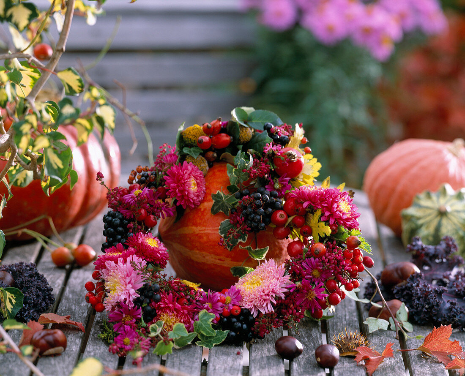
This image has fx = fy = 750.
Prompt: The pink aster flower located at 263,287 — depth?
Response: Roughly 0.79 meters

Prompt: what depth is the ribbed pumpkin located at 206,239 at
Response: Roughly 0.86 meters

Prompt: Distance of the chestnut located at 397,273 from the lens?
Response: Roughly 0.90 meters

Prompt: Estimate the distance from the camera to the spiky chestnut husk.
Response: Roughly 0.81 meters

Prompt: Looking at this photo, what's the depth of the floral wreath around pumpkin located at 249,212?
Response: Roughly 0.81 meters

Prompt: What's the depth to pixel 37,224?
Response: Roughly 1.04 meters

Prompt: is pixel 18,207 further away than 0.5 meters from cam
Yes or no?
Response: Yes

